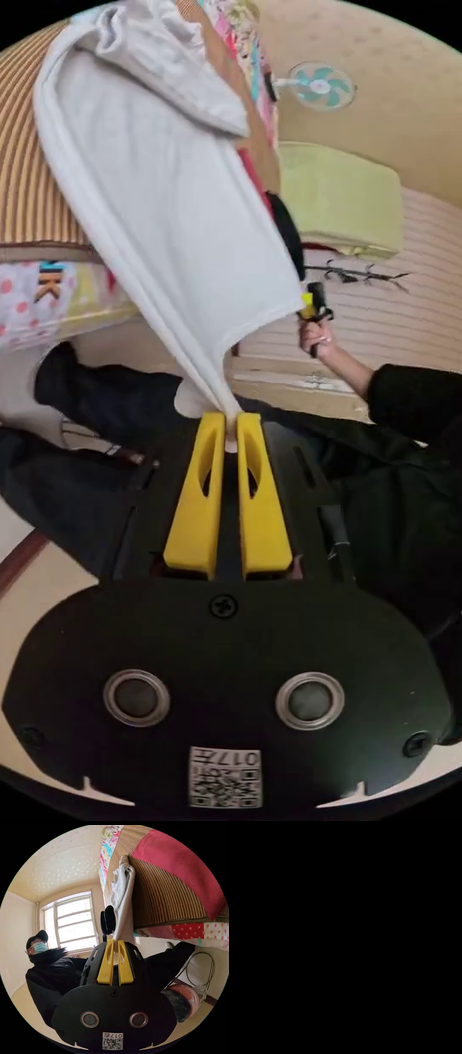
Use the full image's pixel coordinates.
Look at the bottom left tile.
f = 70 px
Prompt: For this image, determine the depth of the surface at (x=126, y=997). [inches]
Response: Roughly 1.6 inches.

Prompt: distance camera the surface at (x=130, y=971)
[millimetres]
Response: It's roughly 68 millimetres from the lens.

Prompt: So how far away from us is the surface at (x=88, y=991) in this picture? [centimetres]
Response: Close to 4.4 centimetres.

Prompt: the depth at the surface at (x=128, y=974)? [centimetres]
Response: 6.5 centimetres or so.

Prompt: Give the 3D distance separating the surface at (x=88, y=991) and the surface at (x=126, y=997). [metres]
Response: They're about 0.031 metres apart.

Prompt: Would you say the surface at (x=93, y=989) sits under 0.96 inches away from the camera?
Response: nope

